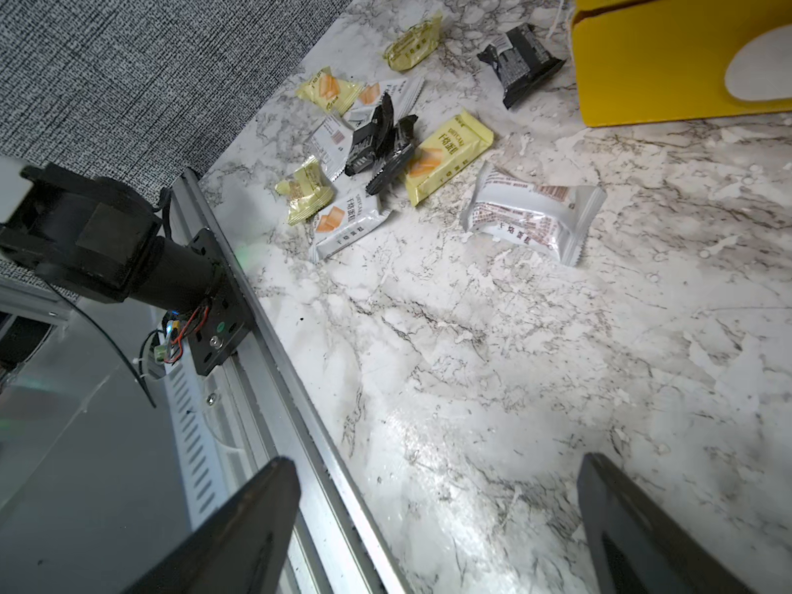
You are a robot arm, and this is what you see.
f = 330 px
fingertips to the whitish packet at (x=543, y=217), forward component along the approach axis only? Reply in plain English.
Measured along the approach axis, the fingertips are short of the whitish packet at (x=543, y=217) by 14.5 centimeters.
how much do i slide the jaws over and up or down so they're lined up on the whitish packet at (x=543, y=217)
Reply in plain English.
For a straight-on approach to the whitish packet at (x=543, y=217), shift the end effector 6.6 centimeters to the right and 3.1 centimeters up.
